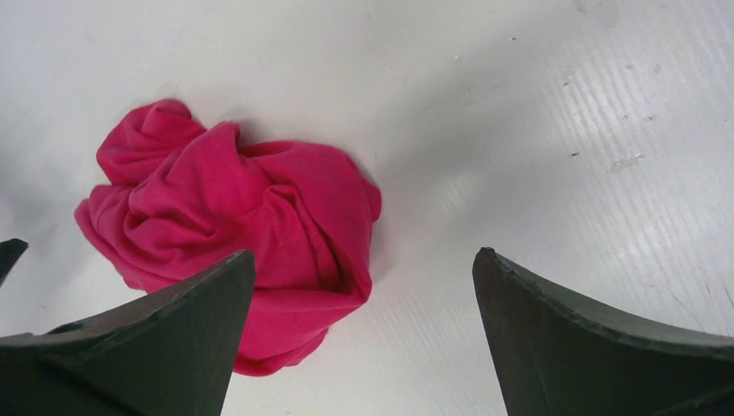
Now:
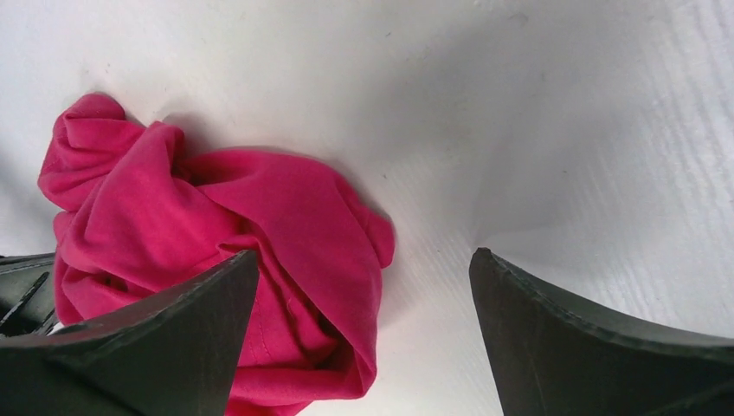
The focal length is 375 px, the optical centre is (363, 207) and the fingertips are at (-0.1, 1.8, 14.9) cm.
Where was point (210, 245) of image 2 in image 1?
[254, 200]
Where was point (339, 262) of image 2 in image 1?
[348, 206]
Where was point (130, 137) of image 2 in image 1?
[193, 132]
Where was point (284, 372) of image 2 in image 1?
[303, 292]
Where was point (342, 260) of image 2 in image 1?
[349, 205]
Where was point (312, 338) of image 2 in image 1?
[326, 265]
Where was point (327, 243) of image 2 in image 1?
[340, 193]
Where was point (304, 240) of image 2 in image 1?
[326, 189]
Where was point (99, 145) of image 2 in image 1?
[163, 134]
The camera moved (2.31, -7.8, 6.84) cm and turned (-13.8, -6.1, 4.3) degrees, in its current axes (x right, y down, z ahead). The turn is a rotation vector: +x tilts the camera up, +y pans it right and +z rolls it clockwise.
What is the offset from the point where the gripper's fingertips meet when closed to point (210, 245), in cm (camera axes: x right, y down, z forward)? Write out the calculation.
In image 1: (254, 200)
Lens distortion: small
With the camera's turn undone = (254, 200) rotated by (13.8, 6.1, -4.3) degrees = (290, 116)
Disparity in y = 116 - 245 = -129 px
Pixels from centre = 116 - 207 = -91 px
Depth = (focal length * move down - pixels from centre * move ahead) / disparity = (375 * (-7.8) - (-91) * 6.84) / (-129) = (-2925 - (-622.44)) / (-129) = -2302.56 / (-129) = 17.8 cm
Right of the camera = (x - centre x) * depth / focal length = (210 - 363) * 17.8 / 375 = -7.3 cm
Down from the camera = (y - centre y) * depth / focal length = (245 - 207) * 17.8 / 375 = 1.8 cm
Offset = (right, down, depth) - fingertips = (-7.3, 1.8, 17.8) - (-0.1, 1.8, 14.9) = (-7.2, 0.0, 2.9) cm
Between the fingers? no
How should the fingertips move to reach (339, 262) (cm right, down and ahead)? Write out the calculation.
In image 1: (348, 206)
Lens distortion: small
With the camera's turn undone = (348, 206) rotated by (13.8, 6.1, -4.3) degrees = (385, 113)
Disparity in y = 113 - 262 = -149 px
Pixels from centre = 113 - 207 = -94 px
Depth = (focal length * move down - pixels from centre * move ahead) / disparity = (375 * (-7.8) - (-94) * 6.84) / (-149) = (-2925 - (-642.96)) / (-149) = -2282.04 / (-149) = 15.3 cm
Right of the camera = (x - centre x) * depth / focal length = (339 - 363) * 15.3 / 375 = -1.0 cm
Down from the camera = (y - centre y) * depth / focal length = (262 - 207) * 15.3 / 375 = 2.2 cm
Offset = (right, down, depth) - fingertips = (-1.0, 2.2, 15.3) - (-0.1, 1.8, 14.9) = (-0.9, 0.4, 0.4) cm
Between the fingers? yes
